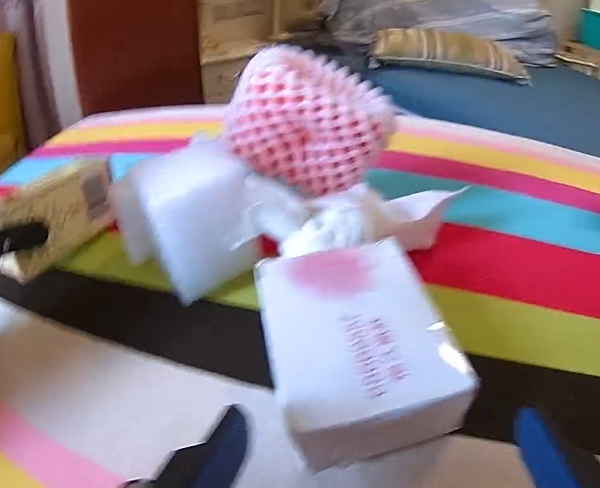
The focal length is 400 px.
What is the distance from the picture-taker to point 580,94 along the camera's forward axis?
1.21 metres

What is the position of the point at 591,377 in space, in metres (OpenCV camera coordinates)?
(0.138, 0.061, 0.148)

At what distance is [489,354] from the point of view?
0.552 feet

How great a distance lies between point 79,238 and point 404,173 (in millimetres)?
254

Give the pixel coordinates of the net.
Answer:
[302,137]

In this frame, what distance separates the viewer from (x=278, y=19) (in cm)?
184.0

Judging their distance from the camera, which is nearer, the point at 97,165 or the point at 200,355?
the point at 200,355

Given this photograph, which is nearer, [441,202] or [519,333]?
[519,333]

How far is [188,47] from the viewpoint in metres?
0.77

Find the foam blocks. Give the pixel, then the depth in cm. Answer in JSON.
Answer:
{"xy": [184, 215], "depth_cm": 18.8}

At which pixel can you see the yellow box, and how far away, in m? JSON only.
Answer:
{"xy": [60, 215], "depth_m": 0.243}

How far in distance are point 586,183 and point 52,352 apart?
437 millimetres

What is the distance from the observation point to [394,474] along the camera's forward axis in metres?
0.13

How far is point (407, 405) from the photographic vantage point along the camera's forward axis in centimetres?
11.4

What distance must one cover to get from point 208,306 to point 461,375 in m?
0.14

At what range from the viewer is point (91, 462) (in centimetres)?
14.4

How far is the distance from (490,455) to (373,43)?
1.47 metres

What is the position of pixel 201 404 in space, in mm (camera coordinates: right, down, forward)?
(-46, 68, 165)

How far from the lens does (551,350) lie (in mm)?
164

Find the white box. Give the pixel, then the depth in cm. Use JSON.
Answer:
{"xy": [368, 353], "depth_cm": 13.0}

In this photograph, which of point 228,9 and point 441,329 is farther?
point 228,9
